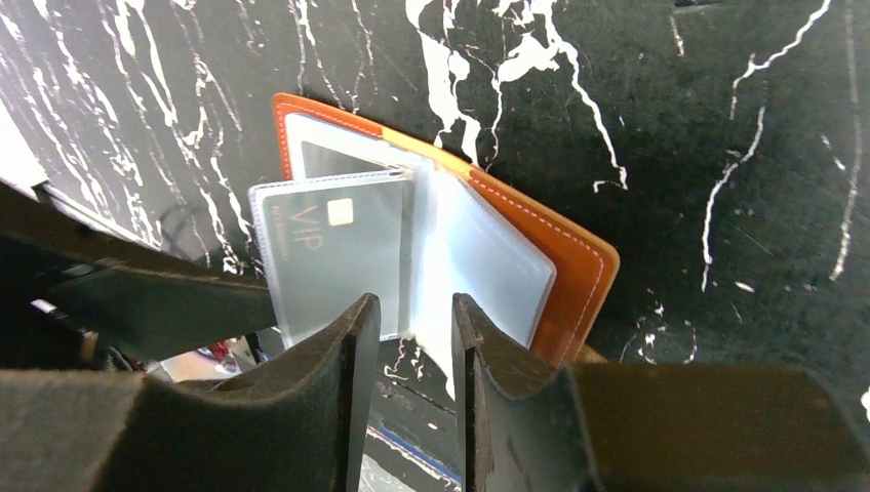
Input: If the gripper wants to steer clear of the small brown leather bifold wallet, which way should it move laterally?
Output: right
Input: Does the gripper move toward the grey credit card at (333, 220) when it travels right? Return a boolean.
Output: false
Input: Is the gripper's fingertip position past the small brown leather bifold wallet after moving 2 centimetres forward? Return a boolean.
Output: false
